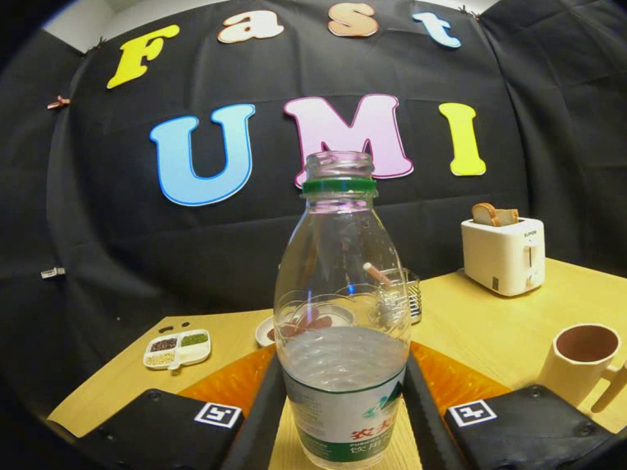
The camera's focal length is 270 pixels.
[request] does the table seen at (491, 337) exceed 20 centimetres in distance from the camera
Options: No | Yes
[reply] Yes
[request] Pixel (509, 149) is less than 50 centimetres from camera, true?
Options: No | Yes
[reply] No
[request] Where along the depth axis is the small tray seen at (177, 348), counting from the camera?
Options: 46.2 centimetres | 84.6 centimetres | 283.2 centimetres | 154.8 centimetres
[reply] 46.2 centimetres
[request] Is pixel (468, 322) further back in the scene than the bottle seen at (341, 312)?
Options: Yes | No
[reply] Yes
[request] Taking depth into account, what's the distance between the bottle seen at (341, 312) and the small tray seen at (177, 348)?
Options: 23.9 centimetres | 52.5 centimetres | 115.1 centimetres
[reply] 52.5 centimetres
